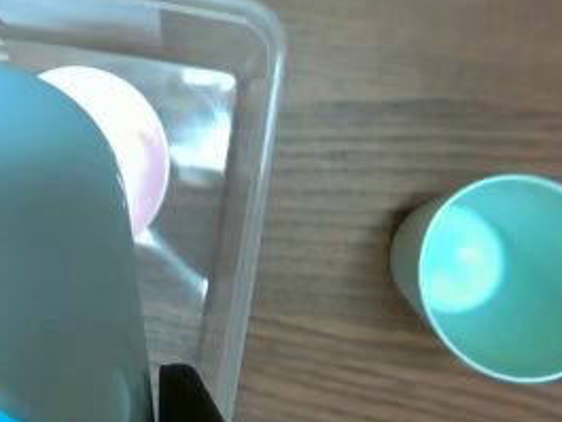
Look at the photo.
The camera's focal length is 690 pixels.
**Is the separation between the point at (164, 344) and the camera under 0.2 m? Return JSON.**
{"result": false}

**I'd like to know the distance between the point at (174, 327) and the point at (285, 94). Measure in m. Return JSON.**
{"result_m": 0.132}

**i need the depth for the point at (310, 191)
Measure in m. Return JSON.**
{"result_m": 0.360}

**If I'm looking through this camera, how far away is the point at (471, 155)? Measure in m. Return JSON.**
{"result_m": 0.367}

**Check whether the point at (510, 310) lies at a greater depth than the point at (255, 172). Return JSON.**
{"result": true}

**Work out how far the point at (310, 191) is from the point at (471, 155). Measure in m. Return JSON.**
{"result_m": 0.081}

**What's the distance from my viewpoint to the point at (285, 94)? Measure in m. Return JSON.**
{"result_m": 0.358}

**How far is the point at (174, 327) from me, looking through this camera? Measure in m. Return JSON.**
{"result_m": 0.354}

